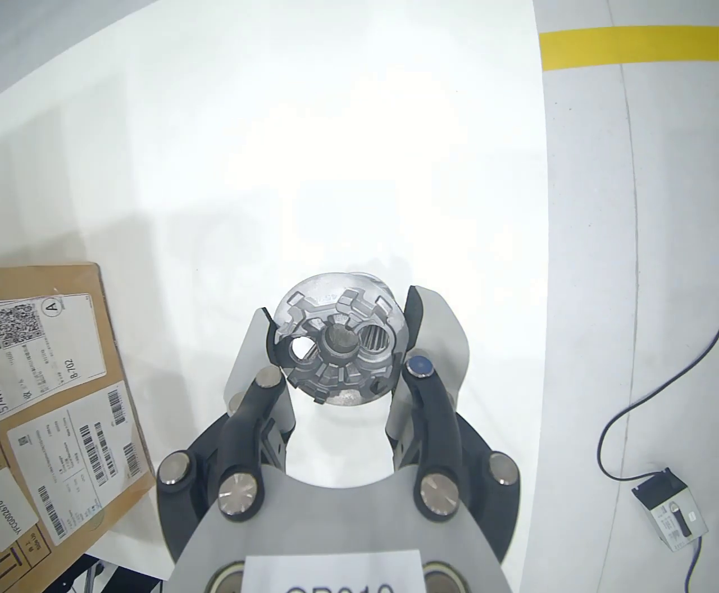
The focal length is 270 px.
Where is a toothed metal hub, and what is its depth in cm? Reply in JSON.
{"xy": [350, 315], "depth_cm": 10.0}
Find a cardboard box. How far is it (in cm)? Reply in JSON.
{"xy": [76, 466], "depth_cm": 19.5}
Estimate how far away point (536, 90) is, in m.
0.156
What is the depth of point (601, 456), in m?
0.757
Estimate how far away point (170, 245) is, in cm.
21.5
